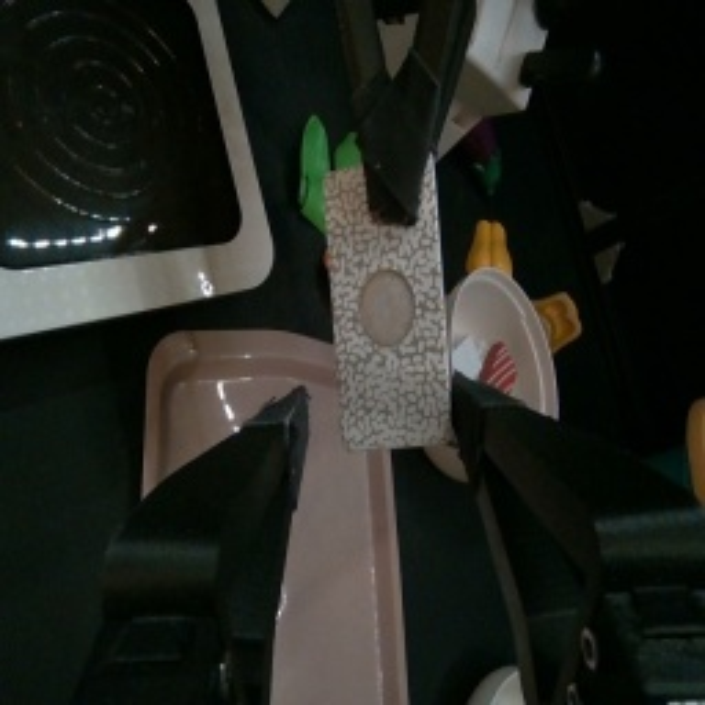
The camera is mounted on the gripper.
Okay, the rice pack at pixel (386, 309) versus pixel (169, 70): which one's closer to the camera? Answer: The rice pack at pixel (386, 309).
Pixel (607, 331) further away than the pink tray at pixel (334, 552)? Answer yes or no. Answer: Yes.
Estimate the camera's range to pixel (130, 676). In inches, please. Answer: 2.6 in.
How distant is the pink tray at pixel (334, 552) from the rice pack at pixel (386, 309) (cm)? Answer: 17.1 cm.
